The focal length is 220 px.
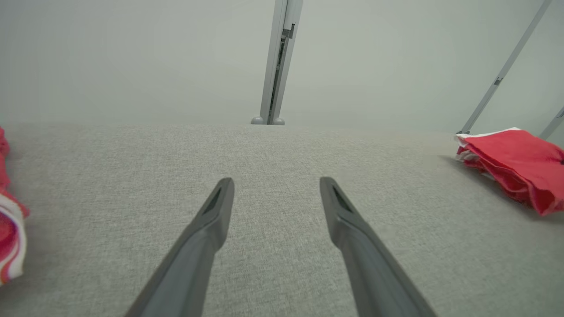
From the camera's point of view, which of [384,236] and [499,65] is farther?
[499,65]

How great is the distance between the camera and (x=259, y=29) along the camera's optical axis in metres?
0.540

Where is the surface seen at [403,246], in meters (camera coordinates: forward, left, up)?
(0.173, -0.098, -0.063)

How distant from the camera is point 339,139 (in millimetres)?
339

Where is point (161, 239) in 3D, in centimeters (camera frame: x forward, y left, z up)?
(14.1, 8.0, -4.7)

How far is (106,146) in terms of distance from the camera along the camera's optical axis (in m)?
0.218

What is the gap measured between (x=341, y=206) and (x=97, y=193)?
183mm

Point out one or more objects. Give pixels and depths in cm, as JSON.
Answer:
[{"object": "grey upright post", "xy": [277, 61], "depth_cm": 61.4}, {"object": "pale wall", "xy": [132, 53], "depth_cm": 48.5}]

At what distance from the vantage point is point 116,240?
13.4cm

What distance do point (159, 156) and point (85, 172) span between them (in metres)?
0.061

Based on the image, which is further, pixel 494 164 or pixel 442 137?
pixel 442 137

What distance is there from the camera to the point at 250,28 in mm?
532

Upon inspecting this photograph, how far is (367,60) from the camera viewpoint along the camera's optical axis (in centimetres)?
67.2

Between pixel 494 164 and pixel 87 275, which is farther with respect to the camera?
pixel 494 164

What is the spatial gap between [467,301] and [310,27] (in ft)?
2.096

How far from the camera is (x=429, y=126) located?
36.94 inches

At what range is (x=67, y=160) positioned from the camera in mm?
188
